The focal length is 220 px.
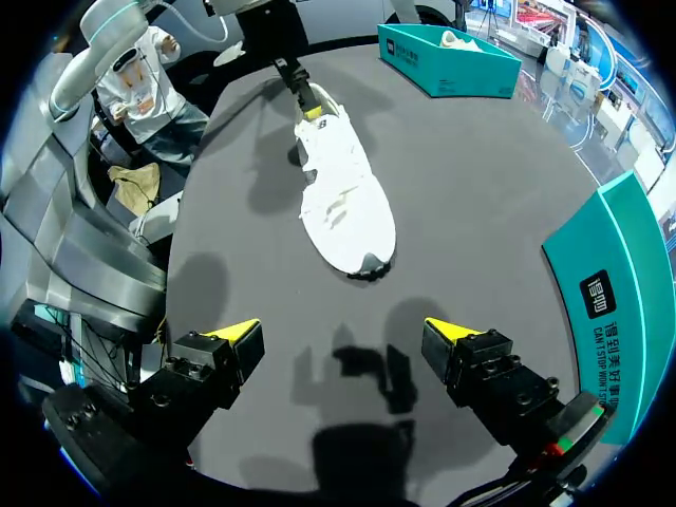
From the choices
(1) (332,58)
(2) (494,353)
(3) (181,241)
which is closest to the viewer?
(2) (494,353)

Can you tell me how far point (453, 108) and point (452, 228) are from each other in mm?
333

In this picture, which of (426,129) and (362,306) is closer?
(362,306)

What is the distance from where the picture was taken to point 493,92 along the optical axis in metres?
0.400

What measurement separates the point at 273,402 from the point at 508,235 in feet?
1.260

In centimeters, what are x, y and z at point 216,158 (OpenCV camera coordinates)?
(-29.4, -19.6, 43.5)

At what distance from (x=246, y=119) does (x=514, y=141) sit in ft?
2.145

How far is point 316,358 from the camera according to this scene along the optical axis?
23.1 centimetres

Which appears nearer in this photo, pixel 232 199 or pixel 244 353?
pixel 244 353

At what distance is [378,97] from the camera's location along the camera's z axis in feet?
1.461

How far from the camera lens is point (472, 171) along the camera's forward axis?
1.028 ft

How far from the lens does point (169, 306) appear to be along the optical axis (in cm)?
28.7

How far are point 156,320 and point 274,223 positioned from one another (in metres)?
0.611

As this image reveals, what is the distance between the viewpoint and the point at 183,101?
810mm

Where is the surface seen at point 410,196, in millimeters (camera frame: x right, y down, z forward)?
(98, -67, 308)

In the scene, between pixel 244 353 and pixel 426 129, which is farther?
pixel 426 129

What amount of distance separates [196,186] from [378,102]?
446mm

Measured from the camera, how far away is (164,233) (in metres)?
0.669

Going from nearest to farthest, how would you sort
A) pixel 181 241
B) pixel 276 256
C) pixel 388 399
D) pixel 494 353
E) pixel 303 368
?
pixel 494 353 < pixel 388 399 < pixel 303 368 < pixel 276 256 < pixel 181 241

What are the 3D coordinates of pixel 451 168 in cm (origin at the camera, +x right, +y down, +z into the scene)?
(17.8, -12.3, 32.1)

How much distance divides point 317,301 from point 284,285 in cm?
4.9

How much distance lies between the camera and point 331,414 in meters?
0.198

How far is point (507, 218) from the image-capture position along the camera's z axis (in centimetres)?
26.8
